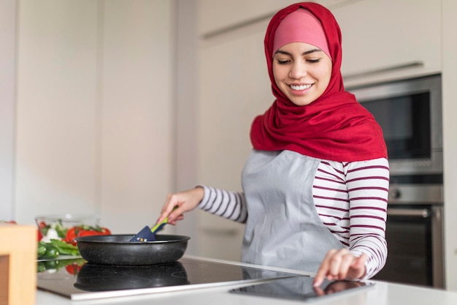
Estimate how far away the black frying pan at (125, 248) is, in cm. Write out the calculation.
Edge pixels: (77, 247), (187, 247)
Real size ≈ 20.8 cm
Size in the image = 187 - 77 = 110 px
Focal length ≈ 530 px
Depth = focal length · real size / size in the image = 530 · 20.8 / 110 = 100.2 cm
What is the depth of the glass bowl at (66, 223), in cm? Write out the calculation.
Edge pixels: (37, 229), (99, 224)
Real size ≈ 18.0 cm
Size in the image = √((99 - 37)² + (229 - 224)²) = 62 px
Depth = focal length · real size / size in the image = 530 · 18.0 / 62 = 153.9 cm
